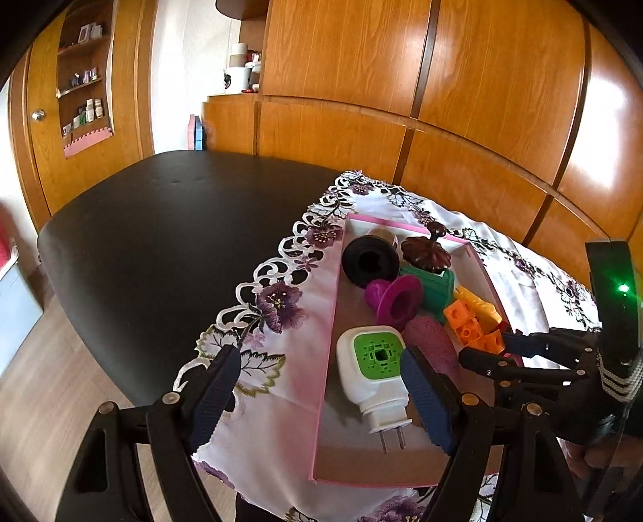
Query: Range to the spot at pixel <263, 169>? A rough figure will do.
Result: 50 cm
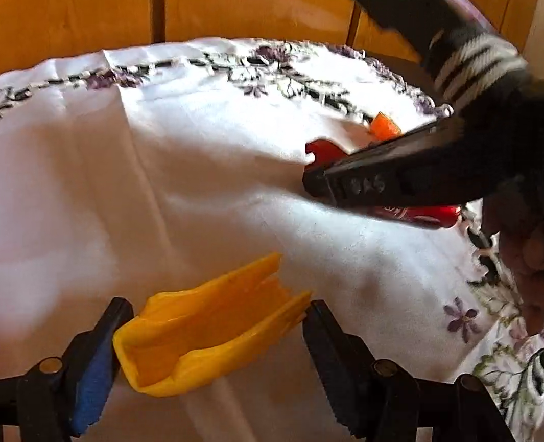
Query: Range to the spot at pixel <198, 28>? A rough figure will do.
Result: 42 cm
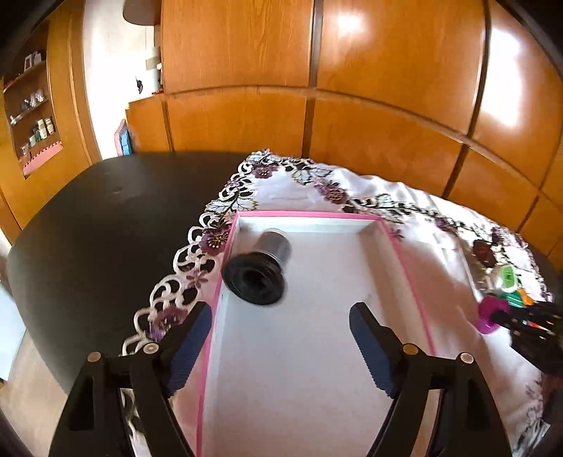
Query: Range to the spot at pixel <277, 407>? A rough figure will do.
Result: 14 cm
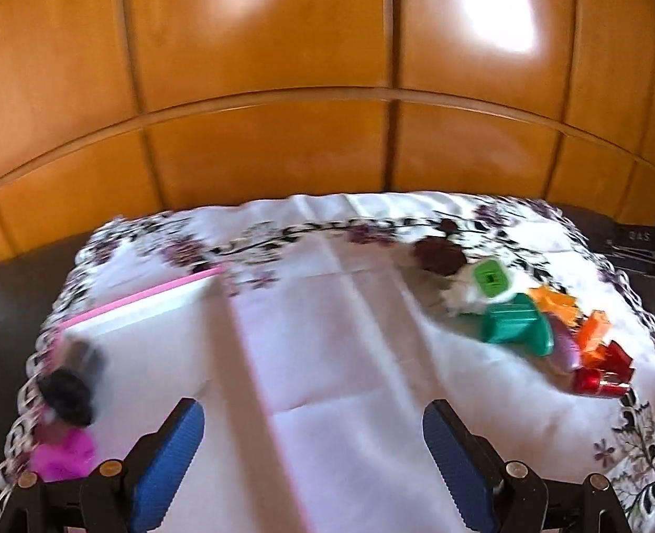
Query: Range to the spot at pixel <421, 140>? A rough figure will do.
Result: 50 cm
